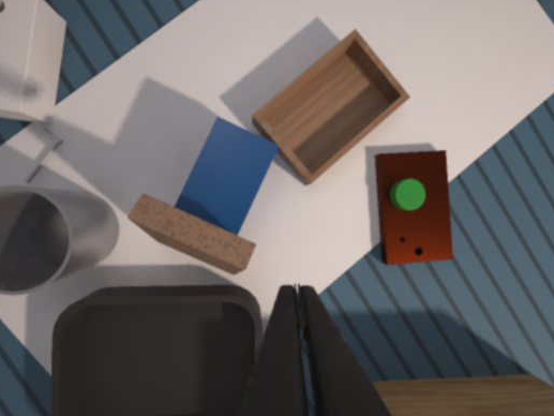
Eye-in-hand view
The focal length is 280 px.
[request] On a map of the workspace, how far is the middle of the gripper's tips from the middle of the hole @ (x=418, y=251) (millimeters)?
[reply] 140 mm.
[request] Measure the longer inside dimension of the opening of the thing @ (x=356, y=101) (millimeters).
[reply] 106 mm.
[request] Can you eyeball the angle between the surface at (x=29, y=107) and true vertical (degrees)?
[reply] 0 degrees.
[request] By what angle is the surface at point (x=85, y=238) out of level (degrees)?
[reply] 89 degrees.
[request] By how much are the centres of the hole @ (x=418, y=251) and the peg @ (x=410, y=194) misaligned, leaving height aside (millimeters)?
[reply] 55 mm.
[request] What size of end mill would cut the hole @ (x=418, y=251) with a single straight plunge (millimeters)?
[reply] 8 mm.
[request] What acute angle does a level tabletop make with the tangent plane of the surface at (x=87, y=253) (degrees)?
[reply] 89 degrees.
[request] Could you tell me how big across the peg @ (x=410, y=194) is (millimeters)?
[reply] 28 mm.
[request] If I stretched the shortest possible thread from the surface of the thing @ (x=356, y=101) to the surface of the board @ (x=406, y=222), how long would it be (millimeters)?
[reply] 22 mm.
